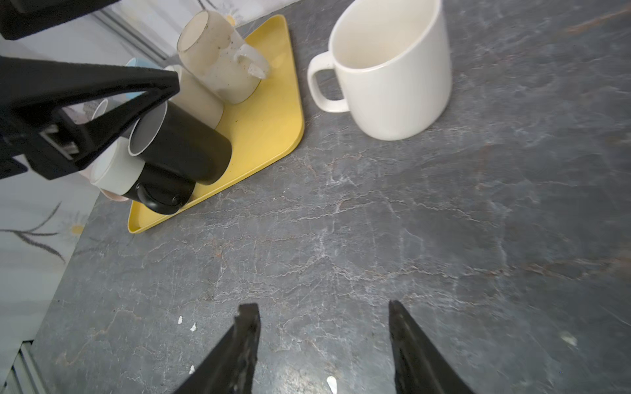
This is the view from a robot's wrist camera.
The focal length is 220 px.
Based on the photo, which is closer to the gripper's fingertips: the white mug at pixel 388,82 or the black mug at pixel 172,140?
white mug
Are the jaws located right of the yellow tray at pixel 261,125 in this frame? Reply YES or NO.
YES
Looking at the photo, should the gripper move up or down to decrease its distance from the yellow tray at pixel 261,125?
up
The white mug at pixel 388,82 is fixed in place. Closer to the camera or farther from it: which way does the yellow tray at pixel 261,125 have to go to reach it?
closer
